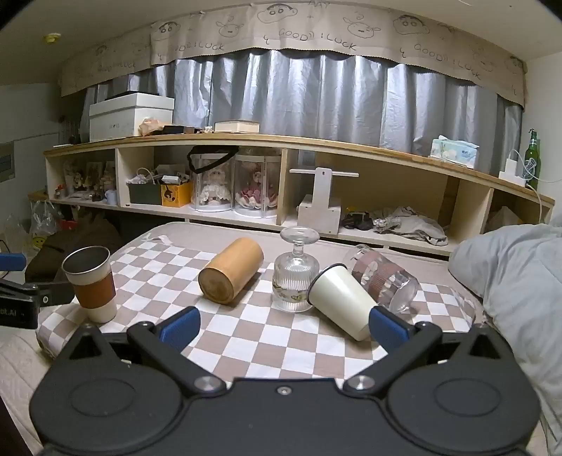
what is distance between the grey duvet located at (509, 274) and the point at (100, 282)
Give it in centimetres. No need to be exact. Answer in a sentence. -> The distance is about 83 cm.
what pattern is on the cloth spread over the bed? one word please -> checkered
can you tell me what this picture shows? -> a black gripper with blue pads reaches toward a bed where several cups and glasses sit on a cloth, with a wooden shelf and grey curtains behind.
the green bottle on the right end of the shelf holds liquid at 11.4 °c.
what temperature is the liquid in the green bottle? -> the liquid in the green bottle is at 11.4 °c.
